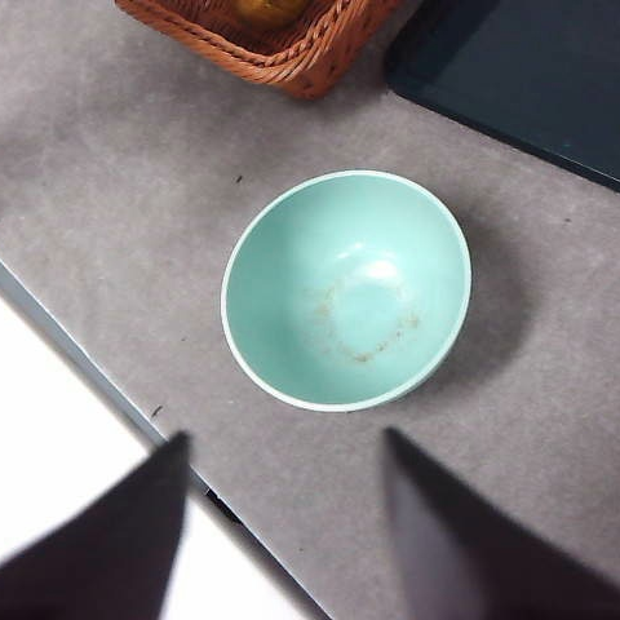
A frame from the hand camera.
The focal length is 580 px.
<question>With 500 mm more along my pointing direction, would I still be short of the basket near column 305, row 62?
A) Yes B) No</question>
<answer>B</answer>
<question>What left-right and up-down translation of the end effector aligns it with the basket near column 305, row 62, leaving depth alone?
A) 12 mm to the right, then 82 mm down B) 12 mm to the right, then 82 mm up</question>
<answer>B</answer>
